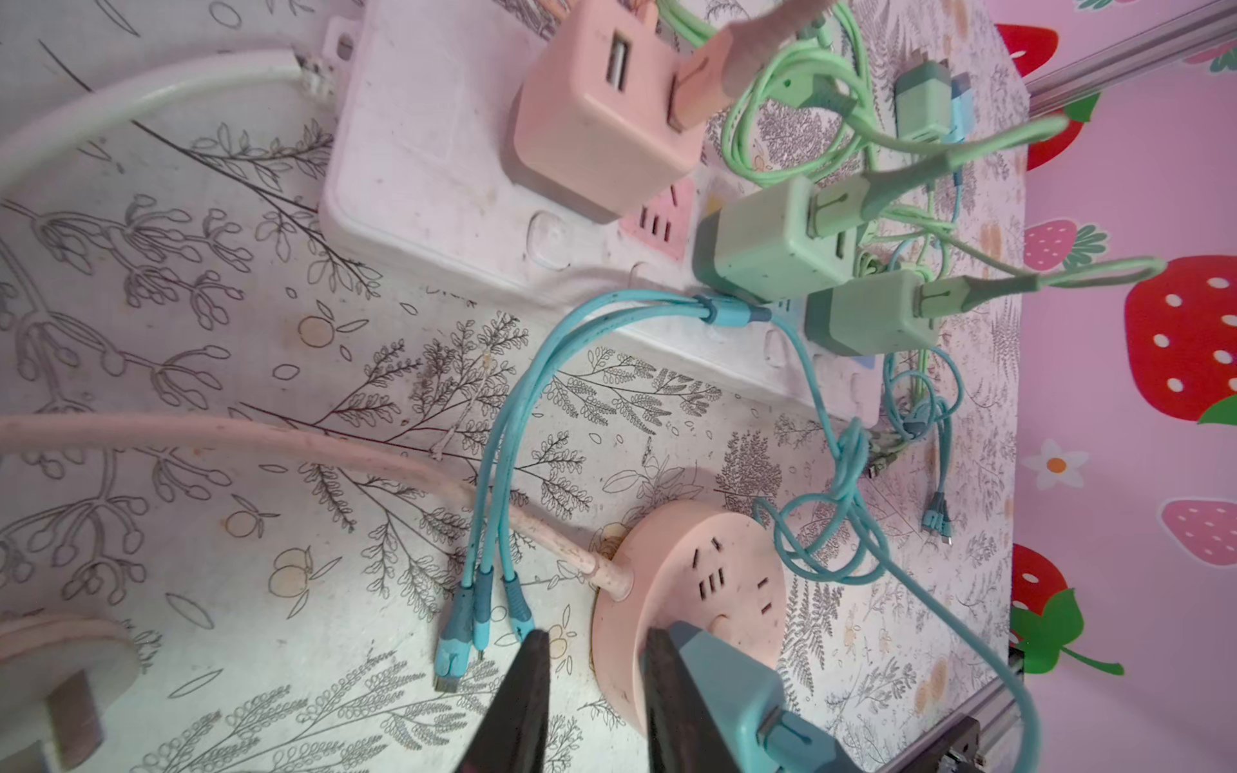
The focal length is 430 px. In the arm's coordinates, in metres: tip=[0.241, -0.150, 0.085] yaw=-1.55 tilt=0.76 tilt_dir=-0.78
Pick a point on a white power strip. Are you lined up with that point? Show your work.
White power strip: at (422, 205)
Spot straight below the gripper: (484, 569)
Error right in the image ≈ -0.027 m
Error up in the image ≈ 0.103 m
Image right, in the arm's axes = (cos(yaw), sin(yaw)) = (cos(-1.55), sin(-1.55)) = (0.021, -1.000)
Image up, in the arm's axes = (-sin(yaw), cos(yaw)) = (1.000, 0.021)
Move = error right * image right + error up * image up = -0.027 * (0.021, -1.000) + 0.103 * (1.000, 0.021) = (0.102, 0.029) m
Goal = tip + move = (0.241, -0.150) + (0.102, 0.029) = (0.343, -0.121) m
Distance to move = sqrt(0.102^2 + 0.029^2) = 0.106 m
Lined up (within 0.02 m)? 0.106 >= 0.02, so no
